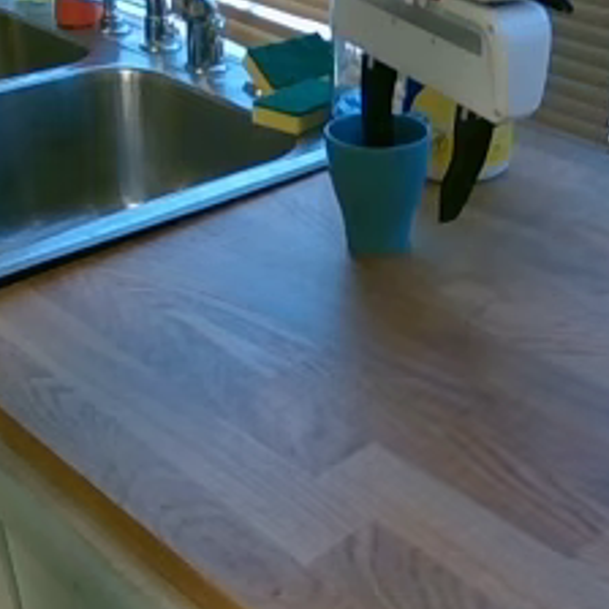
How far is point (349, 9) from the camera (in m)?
0.802
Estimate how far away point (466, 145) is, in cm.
74.7
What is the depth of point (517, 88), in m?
0.690
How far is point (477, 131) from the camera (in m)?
0.744
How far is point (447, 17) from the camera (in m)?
0.719
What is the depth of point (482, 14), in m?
0.674
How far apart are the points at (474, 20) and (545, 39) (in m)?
0.047
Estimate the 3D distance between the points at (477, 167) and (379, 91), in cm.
10.3
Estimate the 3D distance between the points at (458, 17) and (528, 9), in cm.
5.2
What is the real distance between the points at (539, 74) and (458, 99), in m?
0.066
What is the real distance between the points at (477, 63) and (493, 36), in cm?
3.2
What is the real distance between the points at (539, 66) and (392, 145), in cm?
17.6
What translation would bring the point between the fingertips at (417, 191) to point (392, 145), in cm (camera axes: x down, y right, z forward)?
-3.8, -1.9, 1.6
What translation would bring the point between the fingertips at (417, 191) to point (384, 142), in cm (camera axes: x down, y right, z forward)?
-3.9, -2.5, 1.0
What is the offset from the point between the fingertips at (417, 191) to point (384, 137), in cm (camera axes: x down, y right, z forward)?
-4.3, -2.5, 0.7
